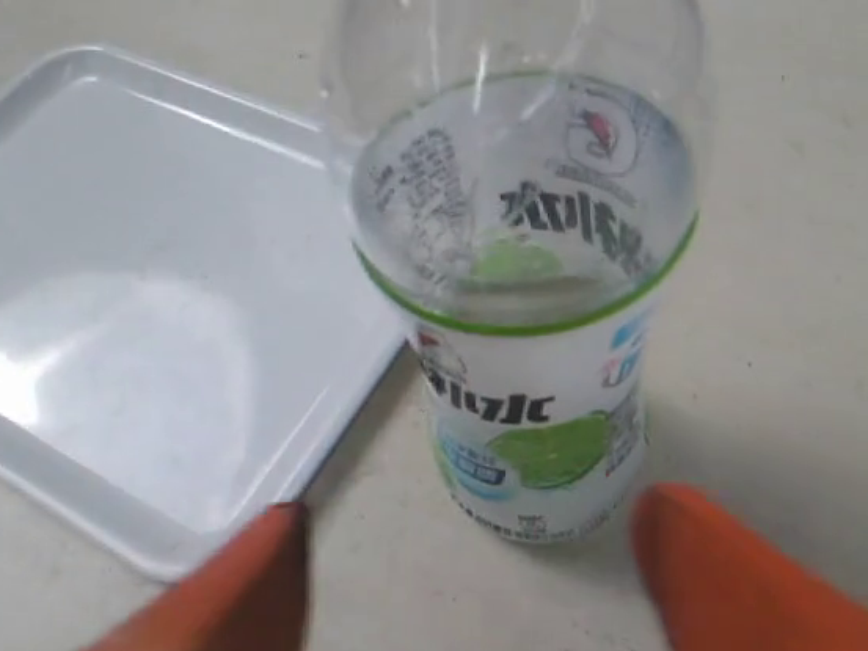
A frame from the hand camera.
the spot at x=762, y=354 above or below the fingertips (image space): above
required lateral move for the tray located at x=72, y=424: left
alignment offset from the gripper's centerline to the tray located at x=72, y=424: left: 160 millimetres and down: 63 millimetres
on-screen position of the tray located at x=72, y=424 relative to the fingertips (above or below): above
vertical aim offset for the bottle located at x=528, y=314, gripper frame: up: 27 millimetres
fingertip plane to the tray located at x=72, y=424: 179 millimetres
